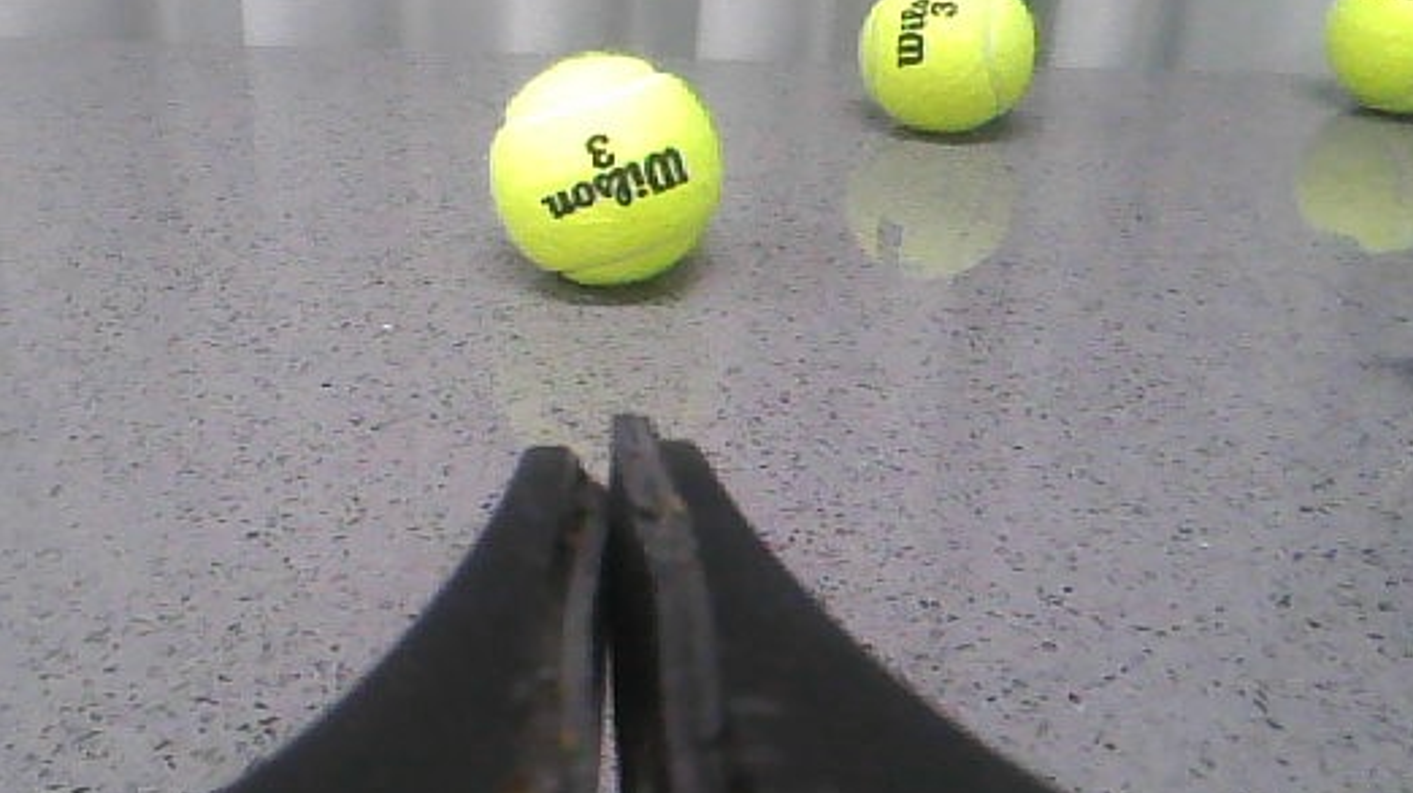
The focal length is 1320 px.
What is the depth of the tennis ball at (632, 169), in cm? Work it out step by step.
True span ≈ 6.6 cm
Edges: (491, 169), (721, 169)
Apparent span = 721 - 491 = 230 px
Depth = focal length · true span / apparent span = 1320 · 6.6 / 230 = 37.9 cm
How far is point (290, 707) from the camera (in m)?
0.229
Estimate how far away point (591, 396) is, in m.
0.333
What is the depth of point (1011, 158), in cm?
52.1
